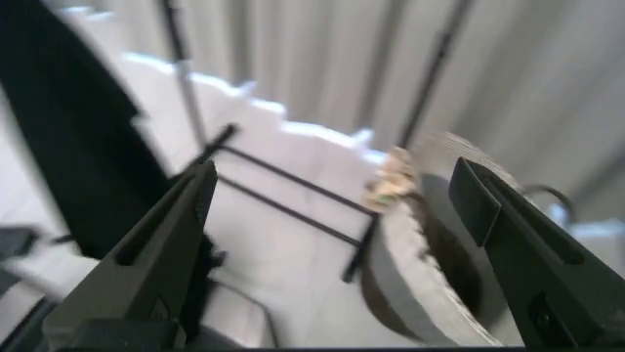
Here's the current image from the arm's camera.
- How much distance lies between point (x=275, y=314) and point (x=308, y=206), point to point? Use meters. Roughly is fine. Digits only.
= 0.4
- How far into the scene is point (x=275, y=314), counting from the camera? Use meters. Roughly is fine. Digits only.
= 1.0
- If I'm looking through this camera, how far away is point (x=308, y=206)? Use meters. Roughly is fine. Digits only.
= 1.2
